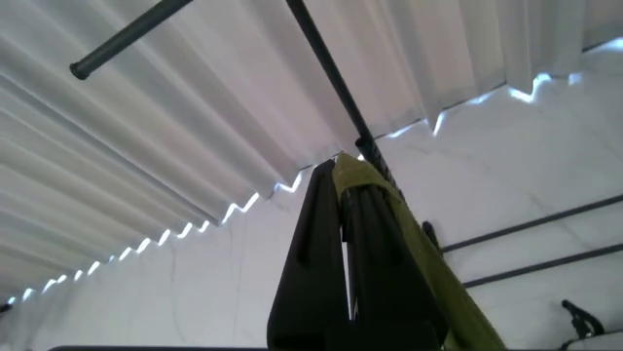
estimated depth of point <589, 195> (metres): 1.0
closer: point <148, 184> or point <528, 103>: point <528, 103>
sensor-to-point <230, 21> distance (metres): 1.1
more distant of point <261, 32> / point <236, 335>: point <236, 335>
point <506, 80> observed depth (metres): 1.4
